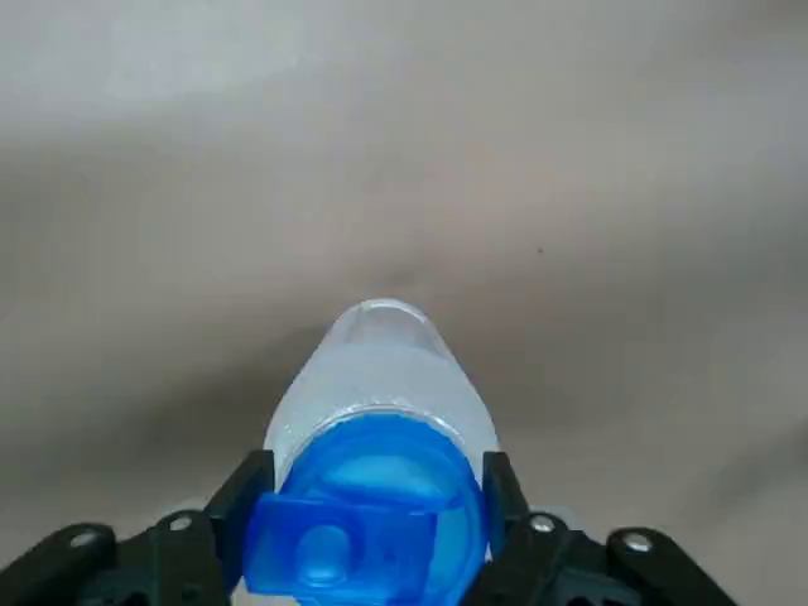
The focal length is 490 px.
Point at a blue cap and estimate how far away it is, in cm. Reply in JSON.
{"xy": [374, 520], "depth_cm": 12.1}
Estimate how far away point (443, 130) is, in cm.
40.0
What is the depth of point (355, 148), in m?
0.400
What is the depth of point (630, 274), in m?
0.441
